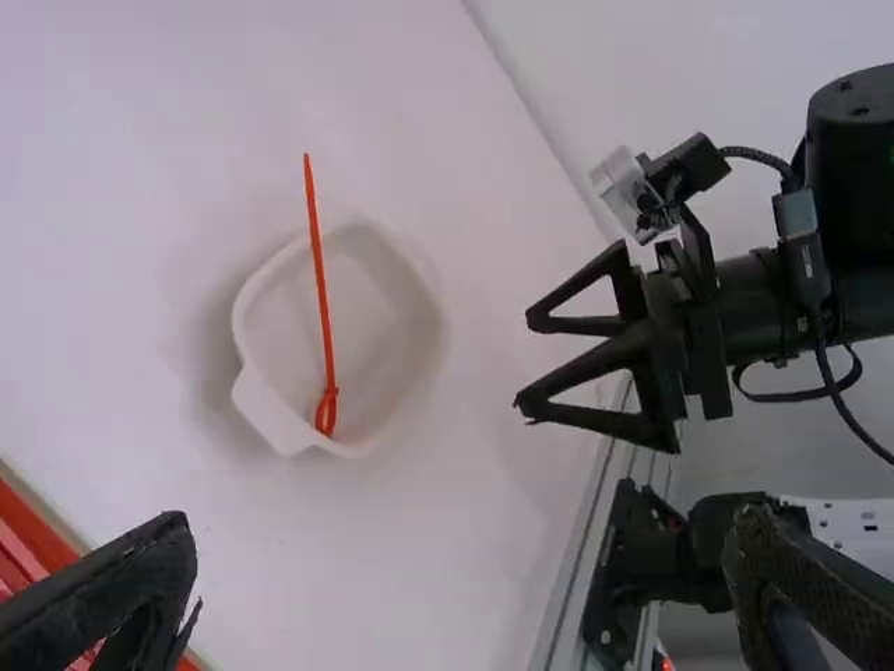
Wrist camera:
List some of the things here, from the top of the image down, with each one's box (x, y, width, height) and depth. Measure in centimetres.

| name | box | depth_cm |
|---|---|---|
| red stick | [303, 154, 35, 282] | 39.9 |
| white bowl | [232, 215, 212, 242] | 47.8 |

